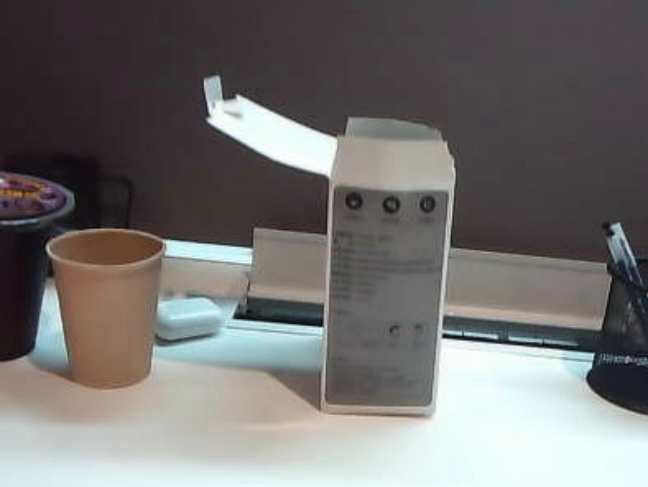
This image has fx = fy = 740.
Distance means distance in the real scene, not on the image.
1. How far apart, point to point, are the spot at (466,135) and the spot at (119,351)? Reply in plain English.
Roughly 14.6 inches in a straight line.
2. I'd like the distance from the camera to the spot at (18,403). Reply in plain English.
The spot at (18,403) sits about 19.7 inches away.
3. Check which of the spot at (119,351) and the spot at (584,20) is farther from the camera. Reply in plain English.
The spot at (584,20) is farther.
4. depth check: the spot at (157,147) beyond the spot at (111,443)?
Yes
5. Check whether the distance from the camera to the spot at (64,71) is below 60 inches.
Yes
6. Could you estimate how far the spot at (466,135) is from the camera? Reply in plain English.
About 27.5 inches from the camera.
